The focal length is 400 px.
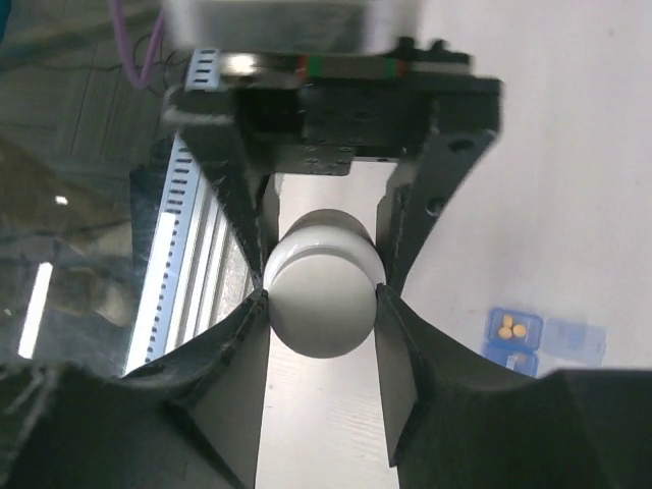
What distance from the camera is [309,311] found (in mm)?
139

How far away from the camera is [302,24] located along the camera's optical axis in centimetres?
7.0

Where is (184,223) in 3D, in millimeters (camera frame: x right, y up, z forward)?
(-146, 24, 405)

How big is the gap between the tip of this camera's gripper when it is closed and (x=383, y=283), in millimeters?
25

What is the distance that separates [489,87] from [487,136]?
0.55 inches

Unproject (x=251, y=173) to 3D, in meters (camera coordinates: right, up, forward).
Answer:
(-0.028, 0.027, 0.143)

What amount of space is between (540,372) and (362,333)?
25.3 centimetres

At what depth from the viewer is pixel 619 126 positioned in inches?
13.06

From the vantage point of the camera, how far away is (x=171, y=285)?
39.9 cm

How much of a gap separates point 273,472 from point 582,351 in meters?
0.283

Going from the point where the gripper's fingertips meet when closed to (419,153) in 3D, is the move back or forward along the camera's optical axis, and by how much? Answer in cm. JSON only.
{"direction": "back", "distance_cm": 1.9}

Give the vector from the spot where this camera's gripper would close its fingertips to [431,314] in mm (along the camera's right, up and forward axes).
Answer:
(92, -40, 195)

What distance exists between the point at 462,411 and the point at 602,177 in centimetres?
35.0

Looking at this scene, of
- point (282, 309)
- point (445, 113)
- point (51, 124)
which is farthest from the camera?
point (51, 124)

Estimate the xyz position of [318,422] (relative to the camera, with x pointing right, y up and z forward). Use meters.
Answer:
(-0.008, -0.156, 0.352)

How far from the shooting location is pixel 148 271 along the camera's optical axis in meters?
0.406

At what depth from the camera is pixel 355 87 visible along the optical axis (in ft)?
0.379

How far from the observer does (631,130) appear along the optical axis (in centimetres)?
33.0

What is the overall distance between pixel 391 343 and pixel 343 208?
25.6cm

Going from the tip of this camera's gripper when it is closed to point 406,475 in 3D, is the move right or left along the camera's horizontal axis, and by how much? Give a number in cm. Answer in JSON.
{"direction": "right", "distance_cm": 2.3}

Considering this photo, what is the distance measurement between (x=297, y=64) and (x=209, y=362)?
92 mm

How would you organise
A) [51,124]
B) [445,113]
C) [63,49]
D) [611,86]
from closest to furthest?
[445,113] → [611,86] → [51,124] → [63,49]

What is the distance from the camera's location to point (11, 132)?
0.485 metres

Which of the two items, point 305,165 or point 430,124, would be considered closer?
point 430,124

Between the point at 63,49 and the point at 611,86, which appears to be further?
the point at 63,49

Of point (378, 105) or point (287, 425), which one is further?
point (287, 425)

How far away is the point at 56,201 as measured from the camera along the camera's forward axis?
441 mm
